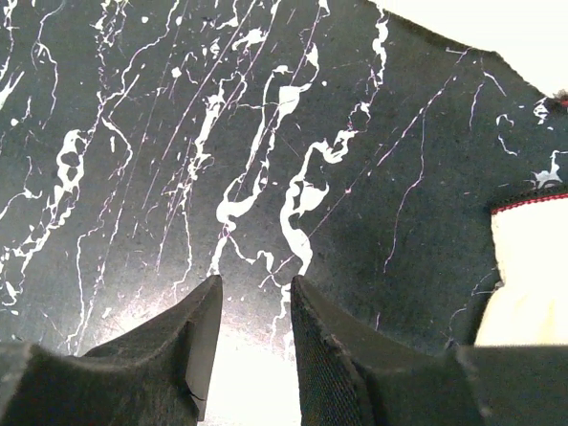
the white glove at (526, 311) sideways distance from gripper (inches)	5 right
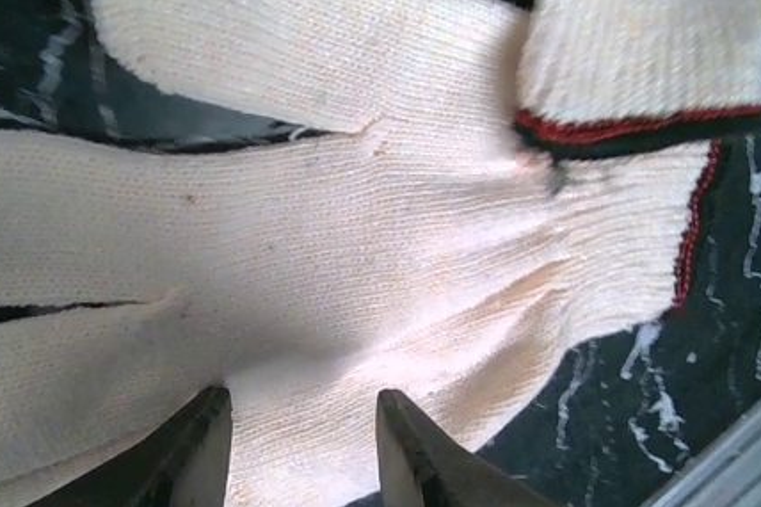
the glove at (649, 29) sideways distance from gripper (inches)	3 right
